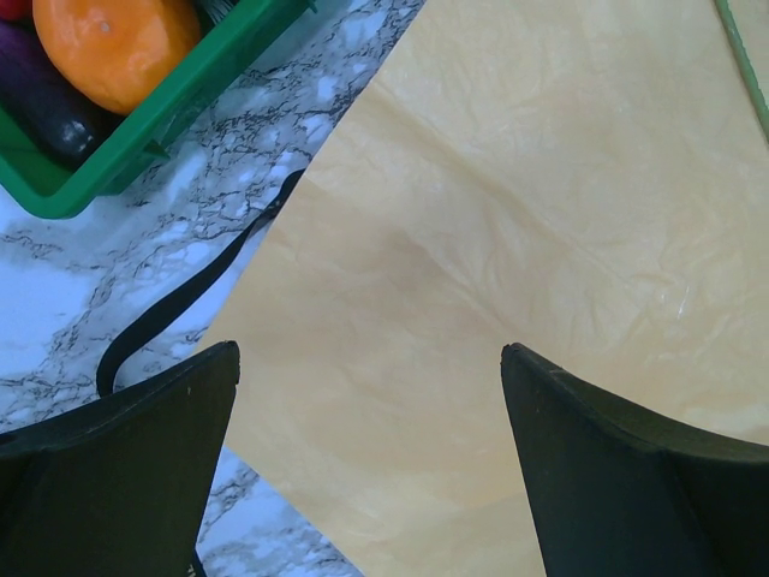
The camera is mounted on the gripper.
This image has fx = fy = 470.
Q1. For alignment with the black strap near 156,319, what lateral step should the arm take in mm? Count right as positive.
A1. -148

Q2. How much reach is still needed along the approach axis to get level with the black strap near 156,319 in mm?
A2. 107

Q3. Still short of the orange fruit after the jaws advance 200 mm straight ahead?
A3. No

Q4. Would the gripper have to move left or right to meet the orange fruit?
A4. left

